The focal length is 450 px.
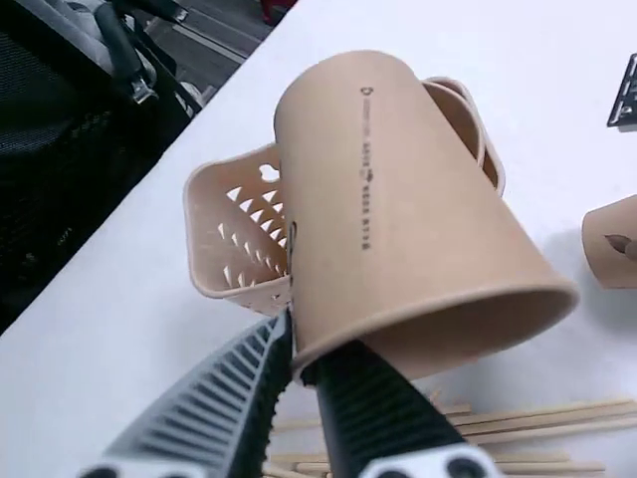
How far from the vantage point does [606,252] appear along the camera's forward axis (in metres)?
0.26

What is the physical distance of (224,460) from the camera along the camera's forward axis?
81 mm

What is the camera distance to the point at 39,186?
2.159 feet

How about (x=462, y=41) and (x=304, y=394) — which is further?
(x=462, y=41)

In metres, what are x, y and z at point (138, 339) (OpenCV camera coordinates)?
(-0.158, 0.088, 0.394)

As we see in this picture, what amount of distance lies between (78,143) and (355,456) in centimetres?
68.9

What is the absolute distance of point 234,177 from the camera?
0.25 meters

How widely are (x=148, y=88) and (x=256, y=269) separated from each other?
51.1 cm

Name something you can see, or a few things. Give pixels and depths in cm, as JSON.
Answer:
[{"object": "plain paper cup", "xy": [398, 220], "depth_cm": 10.8}, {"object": "tan perforated basket", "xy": [234, 234], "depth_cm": 26.4}]

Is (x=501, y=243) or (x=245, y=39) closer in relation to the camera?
(x=501, y=243)

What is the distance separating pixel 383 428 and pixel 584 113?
34.4 cm

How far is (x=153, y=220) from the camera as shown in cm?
43.3

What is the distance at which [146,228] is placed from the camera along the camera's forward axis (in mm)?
432

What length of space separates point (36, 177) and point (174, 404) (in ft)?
2.22

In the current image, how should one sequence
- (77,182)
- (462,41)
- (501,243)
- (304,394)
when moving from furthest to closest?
(77,182), (462,41), (304,394), (501,243)

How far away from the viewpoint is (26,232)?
0.70 m

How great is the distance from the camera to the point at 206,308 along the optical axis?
385mm

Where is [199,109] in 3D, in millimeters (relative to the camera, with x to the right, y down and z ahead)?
(-287, -310, 1079)
